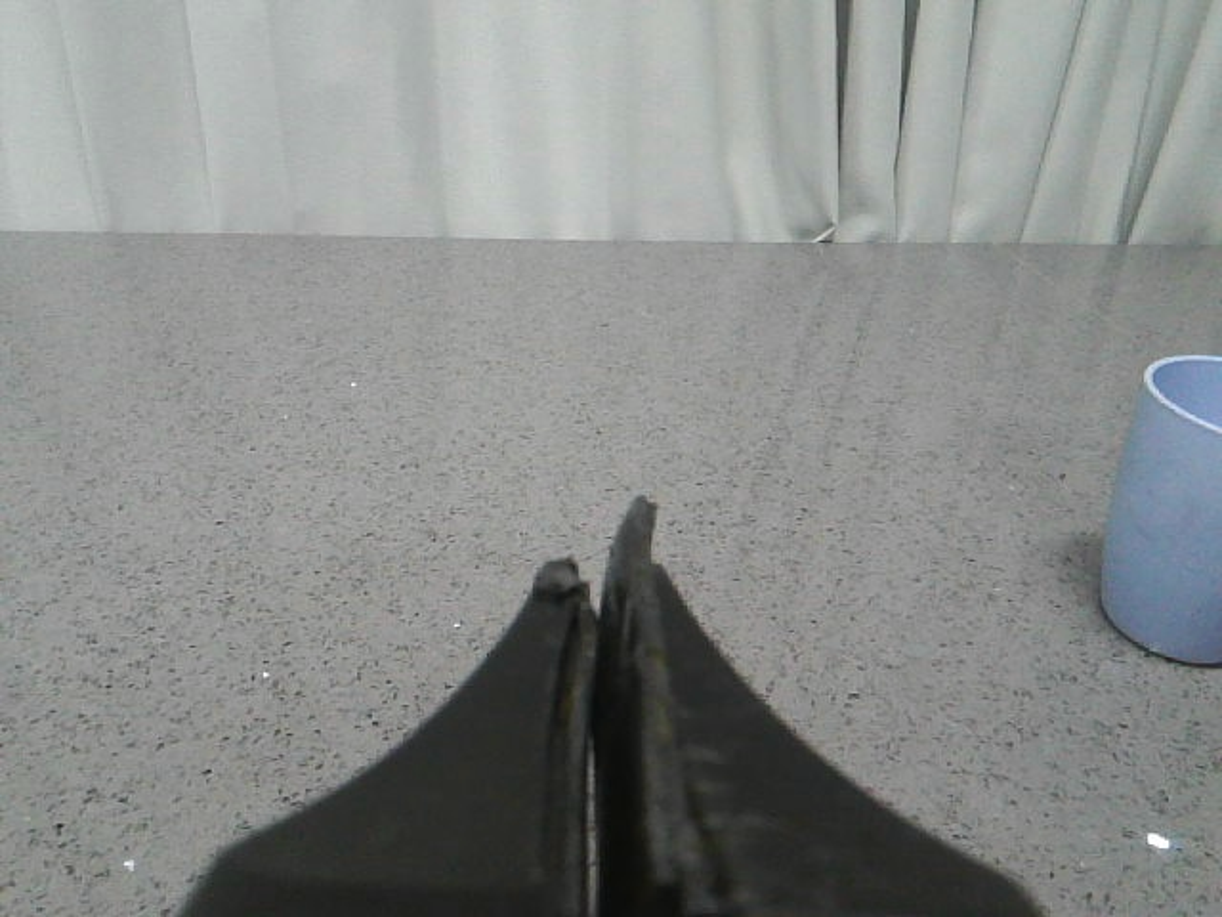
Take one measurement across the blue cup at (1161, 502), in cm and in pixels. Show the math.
Actual span ≈ 11.6 cm
Endpoints: (1161, 360), (1161, 654)
Span in the image = 654 - 360 = 294 px
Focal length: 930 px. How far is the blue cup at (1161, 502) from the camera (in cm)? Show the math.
Depth = focal length · actual span / span in the image = 930 · 11.6 / 294 = 36.7 cm
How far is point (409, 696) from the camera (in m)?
0.341
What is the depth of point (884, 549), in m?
0.432
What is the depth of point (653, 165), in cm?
79.1
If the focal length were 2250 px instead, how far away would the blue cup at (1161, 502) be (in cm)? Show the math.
Depth = focal length · actual span / span in the image = 2250 · 11.6 / 294 = 88.8 cm
